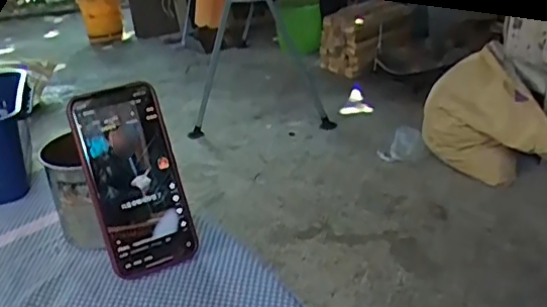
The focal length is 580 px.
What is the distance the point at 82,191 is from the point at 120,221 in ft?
0.17

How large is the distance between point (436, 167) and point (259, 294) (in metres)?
2.20

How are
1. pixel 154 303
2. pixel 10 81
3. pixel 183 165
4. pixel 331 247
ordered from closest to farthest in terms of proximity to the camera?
1. pixel 154 303
2. pixel 10 81
3. pixel 331 247
4. pixel 183 165

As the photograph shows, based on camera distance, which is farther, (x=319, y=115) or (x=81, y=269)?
(x=319, y=115)

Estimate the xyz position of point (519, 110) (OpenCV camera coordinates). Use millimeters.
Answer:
(856, -149, 2035)

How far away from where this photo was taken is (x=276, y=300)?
0.47 meters

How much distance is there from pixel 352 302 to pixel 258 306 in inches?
48.11

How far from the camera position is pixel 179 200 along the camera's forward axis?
0.52 meters

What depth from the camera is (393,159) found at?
2.44 meters

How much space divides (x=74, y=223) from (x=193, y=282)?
131 millimetres

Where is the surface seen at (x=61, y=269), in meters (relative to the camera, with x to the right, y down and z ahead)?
(-0.191, 0.104, 0.525)

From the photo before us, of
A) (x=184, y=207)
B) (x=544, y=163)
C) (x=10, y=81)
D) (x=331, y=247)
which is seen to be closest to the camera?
(x=184, y=207)

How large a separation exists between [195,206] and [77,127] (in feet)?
5.66

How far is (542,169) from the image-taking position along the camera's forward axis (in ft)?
7.17

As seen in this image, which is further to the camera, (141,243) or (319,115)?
(319,115)

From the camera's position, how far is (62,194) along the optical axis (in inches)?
20.78

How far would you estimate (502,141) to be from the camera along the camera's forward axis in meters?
2.11

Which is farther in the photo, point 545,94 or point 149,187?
point 545,94

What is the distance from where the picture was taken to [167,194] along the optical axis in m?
0.52

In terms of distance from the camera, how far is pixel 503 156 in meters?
2.12

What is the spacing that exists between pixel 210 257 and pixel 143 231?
0.210 feet

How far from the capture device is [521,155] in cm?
211.2

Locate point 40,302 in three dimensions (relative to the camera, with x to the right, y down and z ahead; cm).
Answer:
(-19.2, 12.3, 48.2)
